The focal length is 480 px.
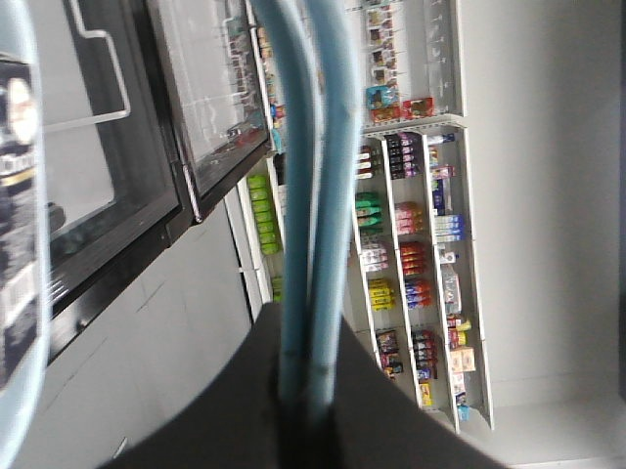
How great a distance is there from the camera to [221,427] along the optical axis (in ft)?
0.217

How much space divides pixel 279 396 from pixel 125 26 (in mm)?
762

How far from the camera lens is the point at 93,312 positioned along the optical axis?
52.0 centimetres

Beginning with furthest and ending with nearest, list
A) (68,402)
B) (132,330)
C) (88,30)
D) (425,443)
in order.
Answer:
(132,330)
(68,402)
(88,30)
(425,443)

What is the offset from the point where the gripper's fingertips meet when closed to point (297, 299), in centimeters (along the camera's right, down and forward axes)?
(-0.1, -1.5, -3.6)

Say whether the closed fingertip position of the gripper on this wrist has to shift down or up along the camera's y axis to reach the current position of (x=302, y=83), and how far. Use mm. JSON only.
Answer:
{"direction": "up", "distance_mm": 51}

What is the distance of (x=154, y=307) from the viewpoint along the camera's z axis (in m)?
2.456

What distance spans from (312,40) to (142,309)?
2.438 metres

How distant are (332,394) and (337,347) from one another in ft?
0.044

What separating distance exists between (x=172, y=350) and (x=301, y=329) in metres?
2.700

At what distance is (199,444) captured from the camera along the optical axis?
6.2cm

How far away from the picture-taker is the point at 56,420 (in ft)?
5.399

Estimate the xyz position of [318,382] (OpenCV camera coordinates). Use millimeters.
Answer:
(3, 29, 84)

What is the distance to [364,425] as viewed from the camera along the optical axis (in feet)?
0.222

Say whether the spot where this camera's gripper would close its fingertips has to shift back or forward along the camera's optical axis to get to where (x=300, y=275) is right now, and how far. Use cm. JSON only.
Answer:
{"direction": "back", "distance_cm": 3.7}

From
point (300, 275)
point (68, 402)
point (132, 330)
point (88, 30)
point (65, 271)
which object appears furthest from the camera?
point (132, 330)

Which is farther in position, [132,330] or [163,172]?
[132,330]

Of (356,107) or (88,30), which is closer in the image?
(356,107)

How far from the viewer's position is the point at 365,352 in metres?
0.092

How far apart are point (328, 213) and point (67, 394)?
1.950 m

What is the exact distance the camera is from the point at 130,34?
733mm

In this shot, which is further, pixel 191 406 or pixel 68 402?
pixel 68 402

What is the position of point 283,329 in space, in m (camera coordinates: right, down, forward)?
(-0.003, 0.021, 0.087)

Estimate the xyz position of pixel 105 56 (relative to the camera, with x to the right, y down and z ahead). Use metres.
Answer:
(-0.275, -0.220, 0.682)

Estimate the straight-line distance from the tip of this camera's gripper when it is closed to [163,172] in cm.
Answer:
67.8

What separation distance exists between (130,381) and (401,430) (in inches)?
91.52

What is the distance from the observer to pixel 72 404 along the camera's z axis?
173.9 cm
